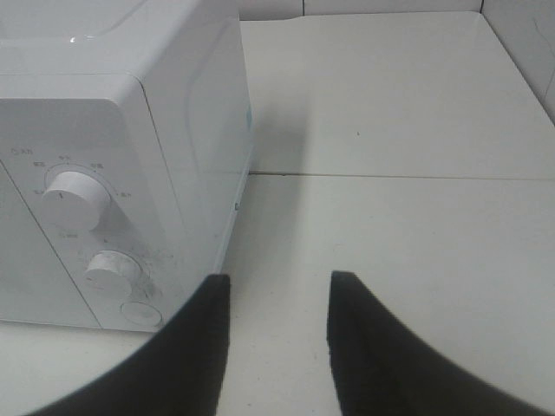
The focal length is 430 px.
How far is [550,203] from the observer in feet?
1.675

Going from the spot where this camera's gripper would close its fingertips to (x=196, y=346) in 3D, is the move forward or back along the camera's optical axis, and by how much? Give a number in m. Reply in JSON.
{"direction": "back", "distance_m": 0.038}

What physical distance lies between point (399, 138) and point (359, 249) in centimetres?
22.6

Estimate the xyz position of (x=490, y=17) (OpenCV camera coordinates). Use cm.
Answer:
(43.0, -35.1, 88.3)

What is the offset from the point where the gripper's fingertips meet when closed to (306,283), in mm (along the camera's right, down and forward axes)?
(29, 63, 321)

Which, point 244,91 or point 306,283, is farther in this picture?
point 244,91

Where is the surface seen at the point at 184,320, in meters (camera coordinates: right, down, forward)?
(-0.019, 0.027, 0.090)

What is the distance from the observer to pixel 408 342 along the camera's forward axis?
0.081 meters

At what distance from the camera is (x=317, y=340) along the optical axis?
1.289 feet

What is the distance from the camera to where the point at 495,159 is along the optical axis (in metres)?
0.578

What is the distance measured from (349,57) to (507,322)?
0.591m

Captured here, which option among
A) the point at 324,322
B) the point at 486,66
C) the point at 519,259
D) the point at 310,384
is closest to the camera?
the point at 310,384

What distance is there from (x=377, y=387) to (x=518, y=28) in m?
0.843

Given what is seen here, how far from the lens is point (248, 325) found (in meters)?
0.409

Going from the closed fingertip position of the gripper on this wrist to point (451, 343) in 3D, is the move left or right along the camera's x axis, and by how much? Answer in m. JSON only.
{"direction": "right", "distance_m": 0.152}

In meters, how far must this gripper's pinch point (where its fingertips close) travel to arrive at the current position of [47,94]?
0.194

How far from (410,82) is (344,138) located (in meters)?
0.207

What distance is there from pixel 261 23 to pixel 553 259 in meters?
0.795

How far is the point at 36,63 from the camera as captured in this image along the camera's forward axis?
0.273 metres

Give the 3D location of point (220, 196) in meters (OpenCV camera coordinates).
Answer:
(-0.057, 0.005, 0.435)

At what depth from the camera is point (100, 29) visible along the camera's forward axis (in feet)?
1.028

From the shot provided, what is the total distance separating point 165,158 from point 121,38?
87 mm

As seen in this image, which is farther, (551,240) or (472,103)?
(472,103)

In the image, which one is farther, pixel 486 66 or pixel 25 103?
pixel 486 66

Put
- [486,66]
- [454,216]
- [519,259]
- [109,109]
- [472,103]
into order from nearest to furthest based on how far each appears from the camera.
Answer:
[109,109], [519,259], [454,216], [472,103], [486,66]

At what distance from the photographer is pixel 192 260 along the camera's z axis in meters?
0.357

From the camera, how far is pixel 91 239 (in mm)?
313
